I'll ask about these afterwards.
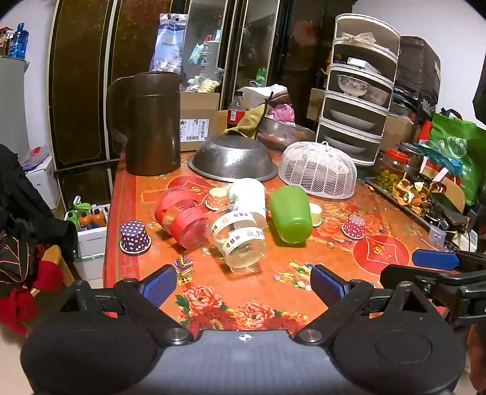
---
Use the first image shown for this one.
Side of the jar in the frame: right.
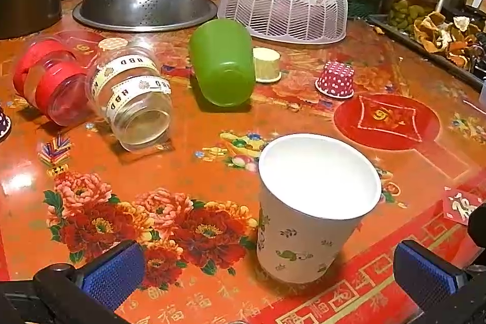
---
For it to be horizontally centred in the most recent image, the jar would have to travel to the right.
